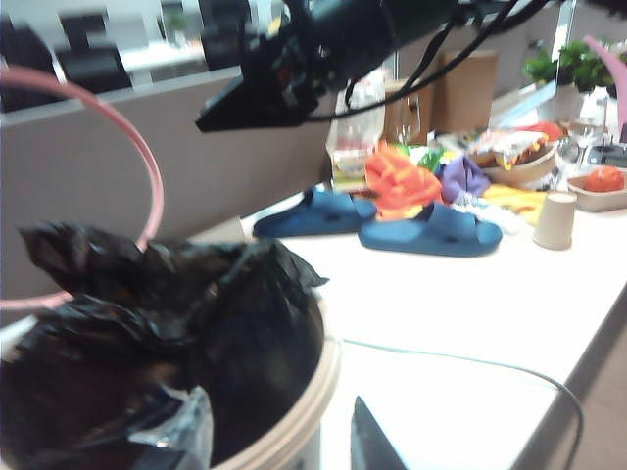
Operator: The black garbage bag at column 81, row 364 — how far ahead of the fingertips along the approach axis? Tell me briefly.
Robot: About 4.3 inches along the axis.
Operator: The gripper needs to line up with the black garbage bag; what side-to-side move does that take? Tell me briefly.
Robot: It's 4.7 inches left.
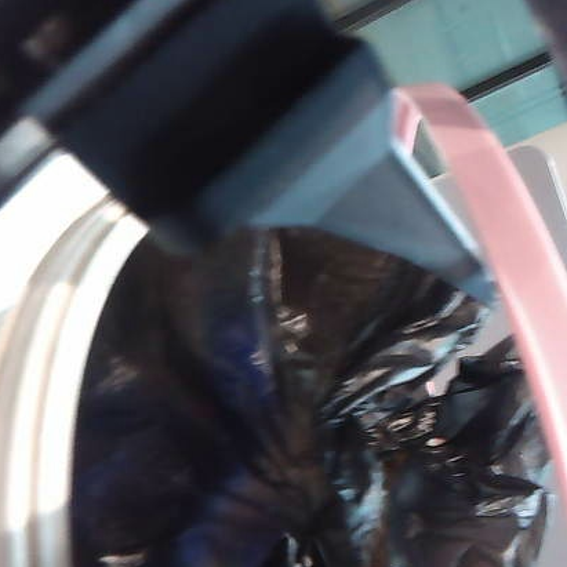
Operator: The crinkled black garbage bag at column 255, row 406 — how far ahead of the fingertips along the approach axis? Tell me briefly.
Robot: About 2.0 inches along the axis.
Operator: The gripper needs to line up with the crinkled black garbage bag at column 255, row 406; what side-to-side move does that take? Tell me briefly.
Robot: It's 0.6 inches left.
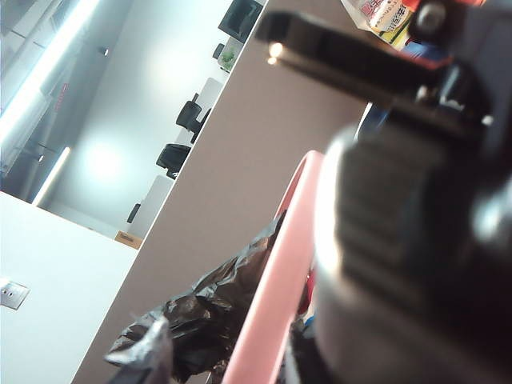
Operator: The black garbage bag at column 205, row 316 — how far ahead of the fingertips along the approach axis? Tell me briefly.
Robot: About 3.9 inches along the axis.
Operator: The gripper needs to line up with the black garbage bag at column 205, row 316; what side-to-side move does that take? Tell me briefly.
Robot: It's 1.1 inches left.
